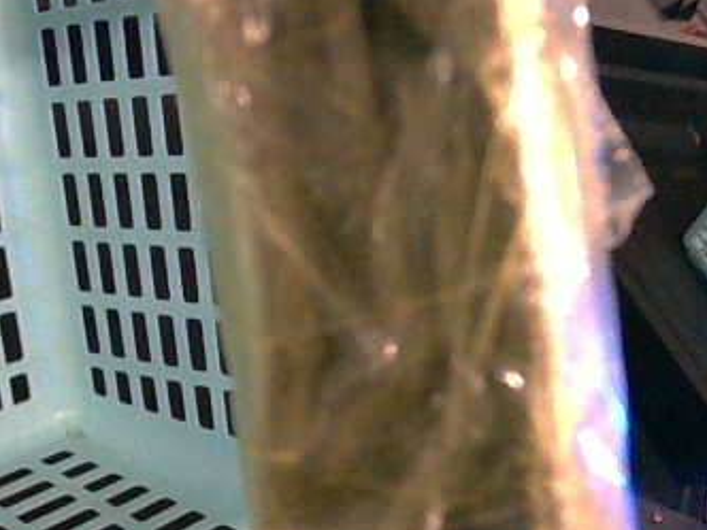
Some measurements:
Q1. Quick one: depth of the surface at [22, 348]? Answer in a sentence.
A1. The surface at [22, 348] sits about 359 millimeters away.

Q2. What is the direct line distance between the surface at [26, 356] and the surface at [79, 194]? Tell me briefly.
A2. Best guess: 79 millimeters.

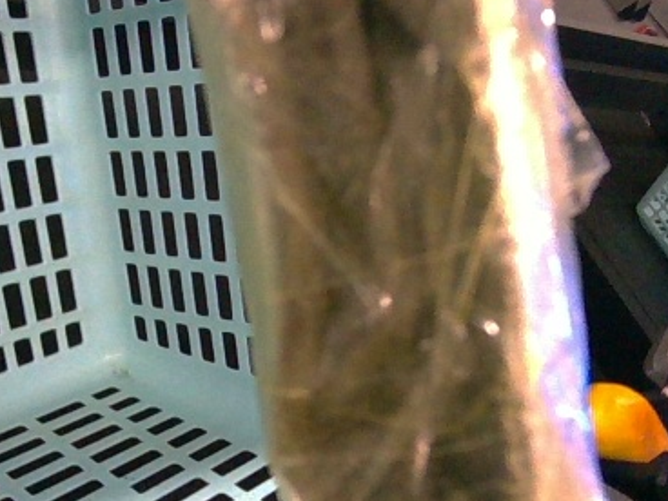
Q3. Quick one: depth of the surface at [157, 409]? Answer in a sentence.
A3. The surface at [157, 409] sits about 350 millimeters away.

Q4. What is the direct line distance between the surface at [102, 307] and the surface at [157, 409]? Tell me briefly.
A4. Best guess: 62 millimeters.

